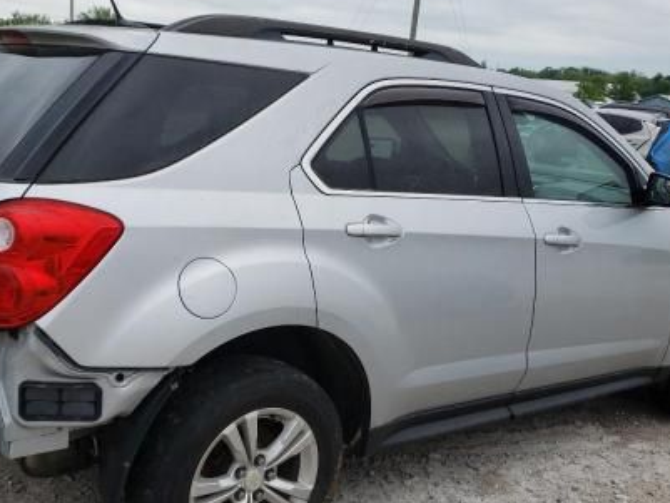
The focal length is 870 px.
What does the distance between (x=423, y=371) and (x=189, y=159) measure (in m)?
1.19

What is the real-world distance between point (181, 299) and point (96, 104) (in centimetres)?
63

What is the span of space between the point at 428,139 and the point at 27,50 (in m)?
1.45

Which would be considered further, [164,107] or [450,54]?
[450,54]

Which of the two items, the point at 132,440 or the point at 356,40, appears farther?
the point at 356,40

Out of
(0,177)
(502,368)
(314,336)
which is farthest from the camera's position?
(502,368)

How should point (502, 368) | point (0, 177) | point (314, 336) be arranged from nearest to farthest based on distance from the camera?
point (0, 177), point (314, 336), point (502, 368)

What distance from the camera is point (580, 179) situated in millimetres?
3916

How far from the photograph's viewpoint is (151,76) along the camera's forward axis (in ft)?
8.76

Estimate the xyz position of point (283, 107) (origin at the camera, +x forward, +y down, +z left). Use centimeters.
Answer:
(288, -47, 17)

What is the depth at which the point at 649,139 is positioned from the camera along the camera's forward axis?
15426 millimetres

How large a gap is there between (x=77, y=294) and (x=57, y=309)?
0.07 m

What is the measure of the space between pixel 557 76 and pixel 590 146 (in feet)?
172

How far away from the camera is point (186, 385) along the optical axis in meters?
2.63

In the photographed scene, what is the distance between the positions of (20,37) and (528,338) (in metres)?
2.21

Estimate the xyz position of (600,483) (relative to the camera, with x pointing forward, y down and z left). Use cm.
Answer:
(384, 103, -118)

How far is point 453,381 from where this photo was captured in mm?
3323

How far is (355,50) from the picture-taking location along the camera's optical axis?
3.23m

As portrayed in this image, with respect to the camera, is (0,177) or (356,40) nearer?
(0,177)

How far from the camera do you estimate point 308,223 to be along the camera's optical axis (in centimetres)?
280

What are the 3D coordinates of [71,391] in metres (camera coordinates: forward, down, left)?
(2.40, 0.39, 0.74)

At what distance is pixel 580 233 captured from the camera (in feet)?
12.1

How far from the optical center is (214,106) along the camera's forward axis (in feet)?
9.06
